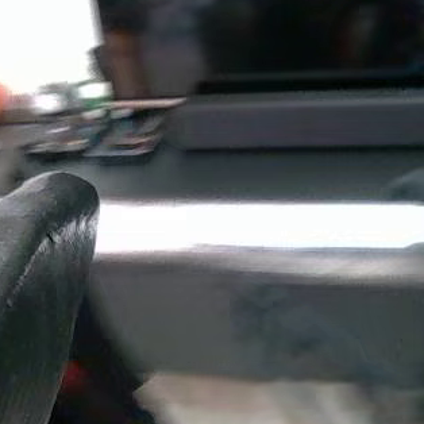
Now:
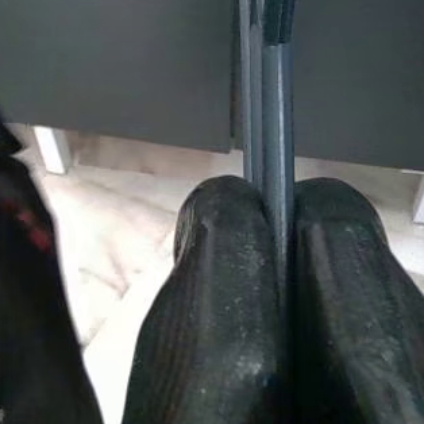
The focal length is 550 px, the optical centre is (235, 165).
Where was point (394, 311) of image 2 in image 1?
on the gripper
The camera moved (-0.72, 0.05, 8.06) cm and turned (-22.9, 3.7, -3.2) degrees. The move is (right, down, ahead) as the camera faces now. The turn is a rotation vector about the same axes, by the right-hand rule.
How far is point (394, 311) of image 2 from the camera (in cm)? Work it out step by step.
Same point in image 1: it moves with the camera, so can't triangulate
Depth: about 6.1 cm
